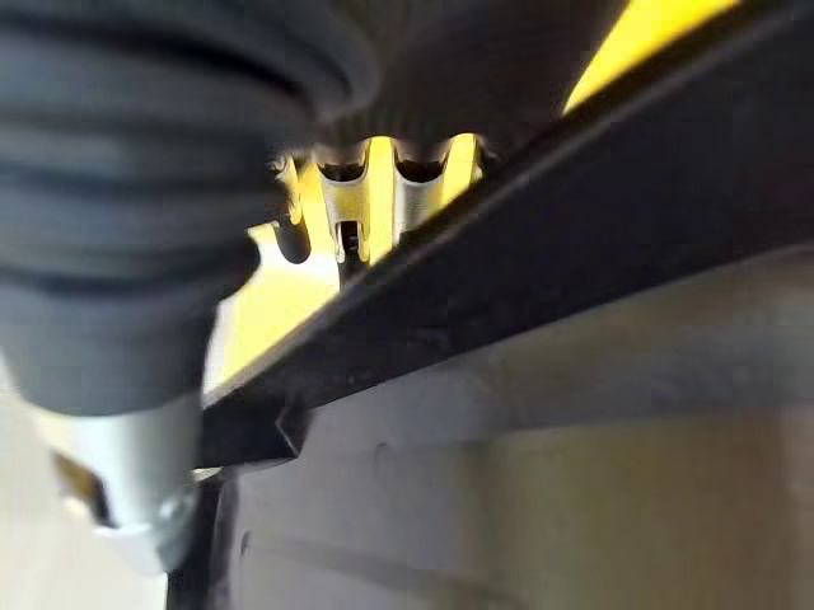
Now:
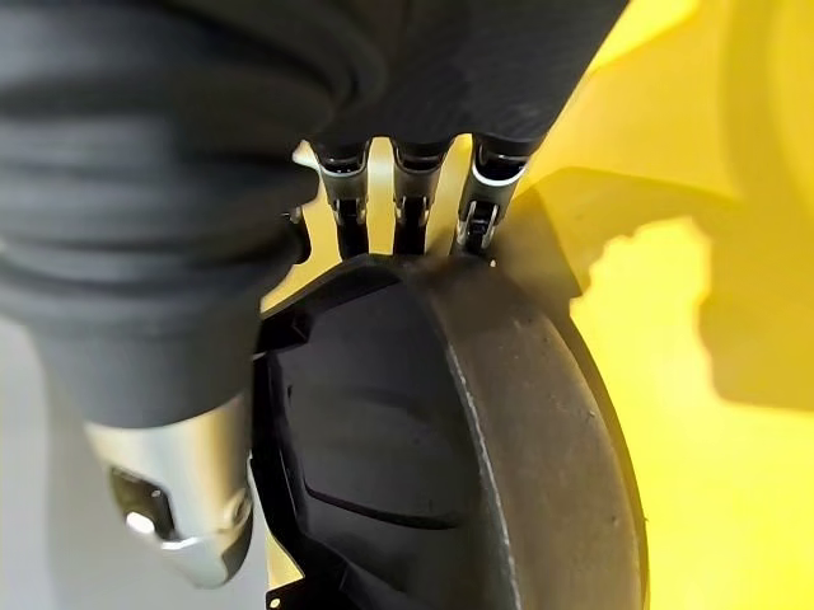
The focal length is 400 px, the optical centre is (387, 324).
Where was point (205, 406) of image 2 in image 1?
on the gripper
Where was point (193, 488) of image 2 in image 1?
on the gripper
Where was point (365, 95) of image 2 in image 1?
on the gripper
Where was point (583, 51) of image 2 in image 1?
on the gripper
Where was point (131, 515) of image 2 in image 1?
on the gripper
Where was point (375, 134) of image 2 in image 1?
on the gripper
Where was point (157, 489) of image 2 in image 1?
on the gripper
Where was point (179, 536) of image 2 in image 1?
on the gripper
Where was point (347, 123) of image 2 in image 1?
on the gripper
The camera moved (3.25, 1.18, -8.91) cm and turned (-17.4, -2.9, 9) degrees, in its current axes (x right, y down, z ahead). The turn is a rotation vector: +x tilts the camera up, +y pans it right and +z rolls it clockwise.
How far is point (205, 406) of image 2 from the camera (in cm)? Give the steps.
Same point in image 1: it moves with the camera, so can't triangulate
Depth ≈ 6.0 cm
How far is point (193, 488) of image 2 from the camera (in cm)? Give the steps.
Same point in image 1: it moves with the camera, so can't triangulate
Depth ≈ 6.9 cm
